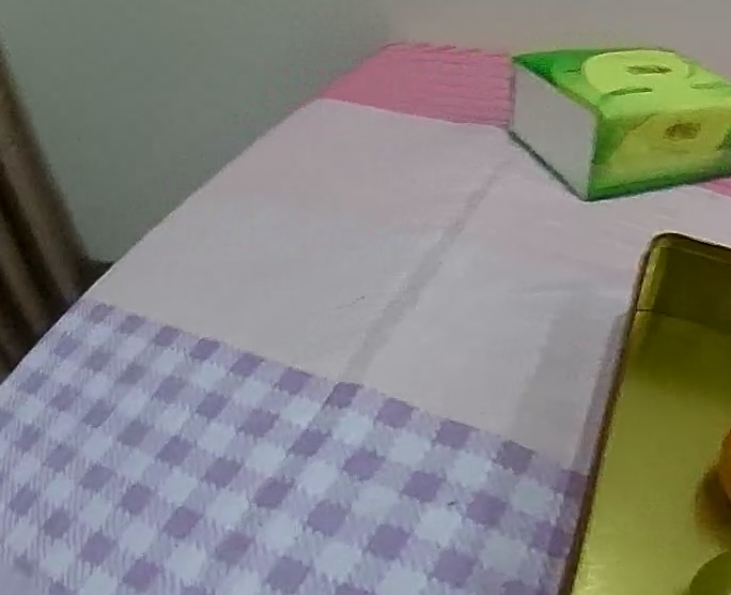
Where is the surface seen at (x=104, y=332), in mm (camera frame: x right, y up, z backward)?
(-135, -12, -322)

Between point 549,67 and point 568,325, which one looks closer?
point 568,325

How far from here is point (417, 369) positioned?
0.279 meters

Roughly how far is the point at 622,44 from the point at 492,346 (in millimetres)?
352

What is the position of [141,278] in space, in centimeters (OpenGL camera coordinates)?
(-12.3, 1.5, -35.2)

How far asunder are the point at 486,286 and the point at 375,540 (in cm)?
14.4

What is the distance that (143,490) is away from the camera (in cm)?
24.8

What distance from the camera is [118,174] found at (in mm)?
937

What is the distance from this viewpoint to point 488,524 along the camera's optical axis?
0.722 feet

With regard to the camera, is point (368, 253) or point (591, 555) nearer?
point (591, 555)

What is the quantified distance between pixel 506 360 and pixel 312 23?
0.481 meters

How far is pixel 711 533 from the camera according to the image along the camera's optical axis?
8.15 inches

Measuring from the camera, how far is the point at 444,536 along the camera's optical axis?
218 millimetres

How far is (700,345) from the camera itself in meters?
0.276

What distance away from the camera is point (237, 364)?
11.56 inches

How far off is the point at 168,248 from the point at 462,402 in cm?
19.9

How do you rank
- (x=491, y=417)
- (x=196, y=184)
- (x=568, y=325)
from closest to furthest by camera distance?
(x=491, y=417)
(x=568, y=325)
(x=196, y=184)

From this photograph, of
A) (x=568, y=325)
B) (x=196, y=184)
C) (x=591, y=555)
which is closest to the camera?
(x=591, y=555)

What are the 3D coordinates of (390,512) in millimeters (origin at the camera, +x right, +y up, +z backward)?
(9, -77, -228)

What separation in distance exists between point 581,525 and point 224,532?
0.433ft

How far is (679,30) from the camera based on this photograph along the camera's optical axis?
459 millimetres

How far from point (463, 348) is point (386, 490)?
79 millimetres

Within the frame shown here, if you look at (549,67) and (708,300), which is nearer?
(708,300)
